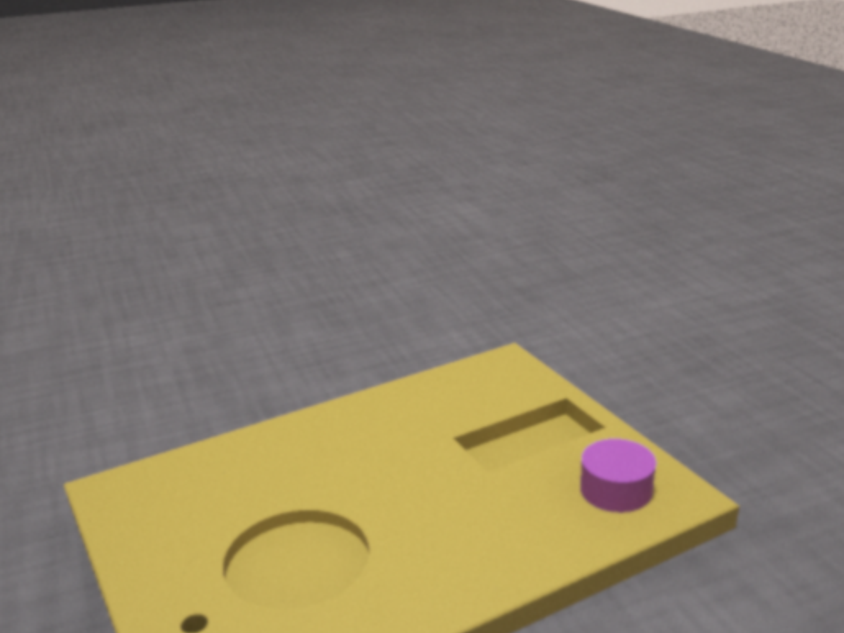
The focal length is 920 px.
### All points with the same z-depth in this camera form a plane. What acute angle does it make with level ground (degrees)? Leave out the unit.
63

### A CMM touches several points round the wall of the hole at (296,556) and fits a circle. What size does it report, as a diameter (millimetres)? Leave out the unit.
37

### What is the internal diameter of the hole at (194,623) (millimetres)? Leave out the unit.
6

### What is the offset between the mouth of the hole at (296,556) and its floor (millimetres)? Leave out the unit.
4

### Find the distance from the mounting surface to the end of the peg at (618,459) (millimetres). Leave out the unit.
10

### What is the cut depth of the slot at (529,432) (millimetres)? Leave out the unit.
6

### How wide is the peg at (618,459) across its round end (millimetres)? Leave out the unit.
20

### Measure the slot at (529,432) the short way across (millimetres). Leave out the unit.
20

